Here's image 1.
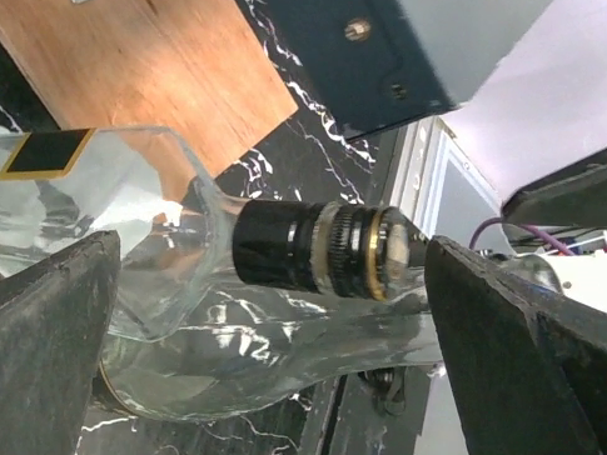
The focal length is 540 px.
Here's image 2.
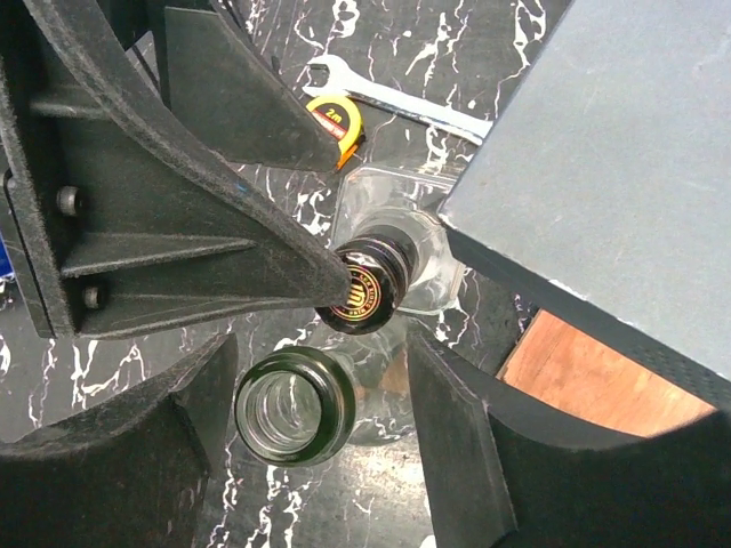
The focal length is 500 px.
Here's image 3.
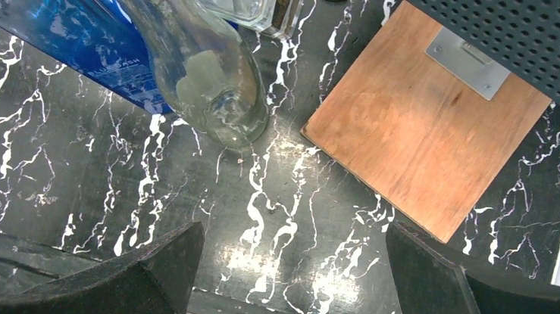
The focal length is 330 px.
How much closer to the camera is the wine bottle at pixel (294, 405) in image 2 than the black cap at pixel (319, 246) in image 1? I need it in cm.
3 cm

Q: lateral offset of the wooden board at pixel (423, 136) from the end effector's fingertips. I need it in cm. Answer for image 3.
Right 16 cm

